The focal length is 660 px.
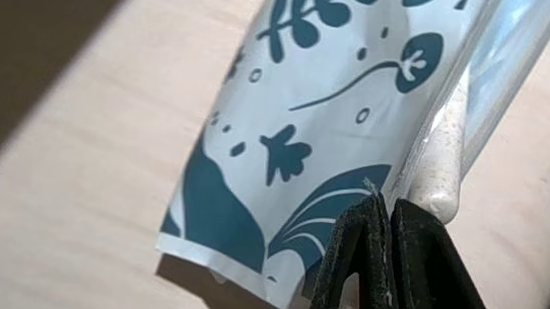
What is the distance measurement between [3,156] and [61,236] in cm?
3.5

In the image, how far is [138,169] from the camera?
242 mm

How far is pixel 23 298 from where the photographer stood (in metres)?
0.22

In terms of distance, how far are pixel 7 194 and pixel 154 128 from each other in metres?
0.06

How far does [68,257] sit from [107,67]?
2.90 inches

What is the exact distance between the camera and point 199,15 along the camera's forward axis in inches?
10.68

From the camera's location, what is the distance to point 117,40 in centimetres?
26.3

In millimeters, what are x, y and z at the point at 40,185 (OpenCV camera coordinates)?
(-80, 11, 236)

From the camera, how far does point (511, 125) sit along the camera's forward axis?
0.881ft

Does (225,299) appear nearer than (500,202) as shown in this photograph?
Yes

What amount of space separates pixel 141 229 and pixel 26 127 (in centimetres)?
5.5

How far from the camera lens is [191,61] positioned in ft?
0.86

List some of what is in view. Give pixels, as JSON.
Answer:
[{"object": "white blue-printed plastic pouch", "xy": [330, 90]}]

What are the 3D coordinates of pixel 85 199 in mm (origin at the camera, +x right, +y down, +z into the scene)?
(-64, 16, 235)

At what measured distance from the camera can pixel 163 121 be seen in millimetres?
251

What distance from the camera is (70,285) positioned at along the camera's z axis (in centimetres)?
22.3

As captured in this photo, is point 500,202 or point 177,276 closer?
point 177,276
